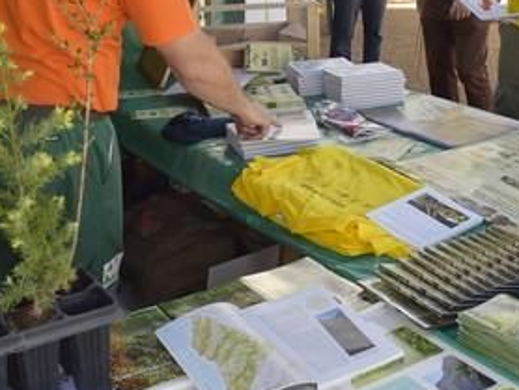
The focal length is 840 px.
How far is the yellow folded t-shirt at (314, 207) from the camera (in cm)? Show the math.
Opposite edges: (240, 170), (409, 248)
Actual size ≈ 39.0 cm
Apparent size = √((409 − 240)² + (248 − 170)²) = 186 px
Distance from the camera = focal length × actual size ÷ apparent size = 840 × 39.0 ÷ 186 = 176.1 cm
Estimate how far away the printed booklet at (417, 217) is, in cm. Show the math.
Opposite edges: (366, 214), (482, 220)
Actual size ≈ 22.6 cm
Apparent size = √((482 − 366)² + (220 − 214)²) = 116 px
Distance from the camera = focal length × actual size ÷ apparent size = 840 × 22.6 ÷ 116 = 163.7 cm
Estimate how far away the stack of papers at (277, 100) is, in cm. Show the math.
Opposite edges: (245, 89), (308, 111)
Actual size ≈ 18.7 cm
Apparent size = √((308 − 245)² + (111 − 89)²) = 67 px
Distance from the camera = focal length × actual size ÷ apparent size = 840 × 18.7 ÷ 67 = 234.4 cm
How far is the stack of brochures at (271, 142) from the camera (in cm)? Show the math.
Opposite edges: (229, 146), (317, 124)
Actual size ≈ 22.8 cm
Apparent size = √((317 − 229)² + (146 − 124)²) = 91 px
Distance from the camera = focal length × actual size ÷ apparent size = 840 × 22.8 ÷ 91 = 210.5 cm
